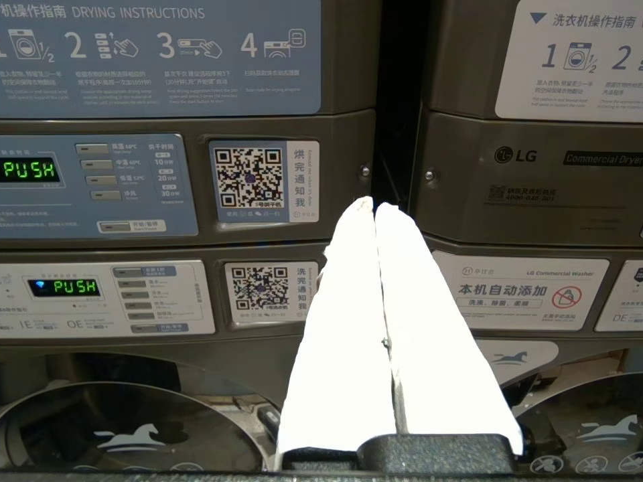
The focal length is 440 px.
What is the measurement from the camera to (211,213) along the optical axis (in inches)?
16.86

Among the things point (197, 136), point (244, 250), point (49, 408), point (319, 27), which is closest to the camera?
point (319, 27)

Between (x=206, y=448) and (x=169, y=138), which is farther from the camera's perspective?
(x=206, y=448)

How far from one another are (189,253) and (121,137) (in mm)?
127

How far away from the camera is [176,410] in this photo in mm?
611

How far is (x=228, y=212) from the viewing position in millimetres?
430

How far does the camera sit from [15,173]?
0.40 m

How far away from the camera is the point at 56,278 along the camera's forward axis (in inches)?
18.06

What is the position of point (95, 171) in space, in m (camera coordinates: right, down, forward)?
(-0.200, -0.062, 0.394)

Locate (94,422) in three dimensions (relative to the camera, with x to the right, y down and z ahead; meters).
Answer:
(-0.320, 0.256, 0.623)

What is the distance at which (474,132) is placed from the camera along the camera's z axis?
39.1cm

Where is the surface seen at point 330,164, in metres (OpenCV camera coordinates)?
(0.009, -0.072, 0.411)

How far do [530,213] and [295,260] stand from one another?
24.3cm

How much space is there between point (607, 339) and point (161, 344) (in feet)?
1.76

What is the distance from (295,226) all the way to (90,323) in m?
0.26

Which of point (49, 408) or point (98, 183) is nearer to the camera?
point (98, 183)

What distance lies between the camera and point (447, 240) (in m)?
0.46

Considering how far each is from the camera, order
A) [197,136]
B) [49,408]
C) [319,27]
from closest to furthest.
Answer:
[319,27]
[197,136]
[49,408]

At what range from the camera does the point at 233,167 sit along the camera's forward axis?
1.331 ft

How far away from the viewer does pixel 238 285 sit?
0.48m

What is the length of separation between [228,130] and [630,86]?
344 mm

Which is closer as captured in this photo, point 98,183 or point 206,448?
point 98,183

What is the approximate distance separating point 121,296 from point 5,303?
0.13m
